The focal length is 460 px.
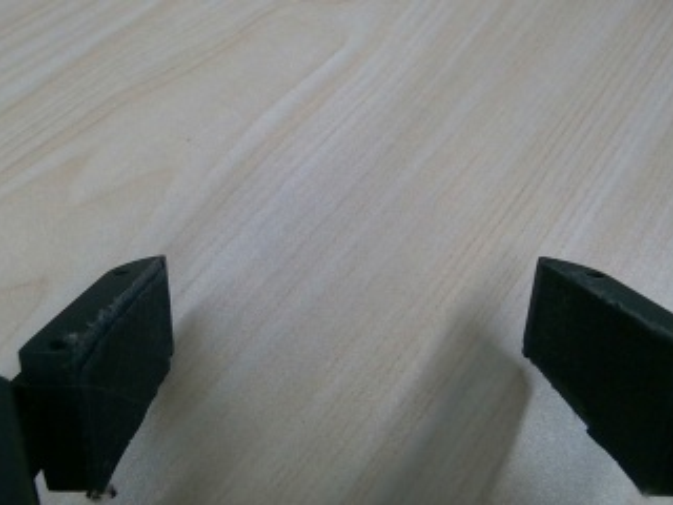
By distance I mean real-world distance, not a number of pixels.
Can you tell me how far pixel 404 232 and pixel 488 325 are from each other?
0.031m

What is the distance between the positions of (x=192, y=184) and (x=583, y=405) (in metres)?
0.101

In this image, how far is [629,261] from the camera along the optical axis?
0.399ft

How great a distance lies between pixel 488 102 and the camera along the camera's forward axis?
0.143m

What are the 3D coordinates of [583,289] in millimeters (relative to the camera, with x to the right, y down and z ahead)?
(41, 6, 79)

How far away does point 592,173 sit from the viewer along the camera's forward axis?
133 mm

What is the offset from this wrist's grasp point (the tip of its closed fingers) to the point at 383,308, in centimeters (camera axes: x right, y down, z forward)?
(0.9, 0.6, -0.3)

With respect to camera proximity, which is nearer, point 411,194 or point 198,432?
point 198,432

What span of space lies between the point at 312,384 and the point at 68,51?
0.128 m

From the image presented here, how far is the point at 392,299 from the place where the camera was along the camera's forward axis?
11.2cm

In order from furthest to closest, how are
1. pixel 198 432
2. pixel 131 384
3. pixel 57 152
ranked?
pixel 57 152
pixel 198 432
pixel 131 384

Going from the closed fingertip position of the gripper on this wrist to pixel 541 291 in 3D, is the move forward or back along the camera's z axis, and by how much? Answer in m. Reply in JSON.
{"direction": "back", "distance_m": 0.026}

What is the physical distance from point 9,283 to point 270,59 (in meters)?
0.097

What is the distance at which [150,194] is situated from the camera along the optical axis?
4.68 inches

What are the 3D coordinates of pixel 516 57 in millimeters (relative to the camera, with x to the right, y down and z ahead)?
(58, -64, 152)

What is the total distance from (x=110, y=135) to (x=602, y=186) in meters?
0.140

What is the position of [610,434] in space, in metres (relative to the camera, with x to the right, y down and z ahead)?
(0.044, 0.029, 0.076)

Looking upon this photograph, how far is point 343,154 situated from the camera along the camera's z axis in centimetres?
12.9

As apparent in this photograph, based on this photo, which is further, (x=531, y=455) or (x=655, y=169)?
(x=655, y=169)

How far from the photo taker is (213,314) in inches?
4.19

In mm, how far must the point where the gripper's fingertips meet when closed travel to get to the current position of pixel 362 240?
12

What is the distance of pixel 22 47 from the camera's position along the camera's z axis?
5.45 inches

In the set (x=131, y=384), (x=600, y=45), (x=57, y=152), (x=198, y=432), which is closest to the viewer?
(x=131, y=384)

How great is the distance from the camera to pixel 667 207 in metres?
0.130

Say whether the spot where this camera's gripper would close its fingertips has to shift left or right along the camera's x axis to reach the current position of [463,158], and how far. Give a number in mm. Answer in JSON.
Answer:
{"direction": "right", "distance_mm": 33}

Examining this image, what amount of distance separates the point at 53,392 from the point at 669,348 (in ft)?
0.277

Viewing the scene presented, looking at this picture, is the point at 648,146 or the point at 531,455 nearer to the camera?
the point at 531,455
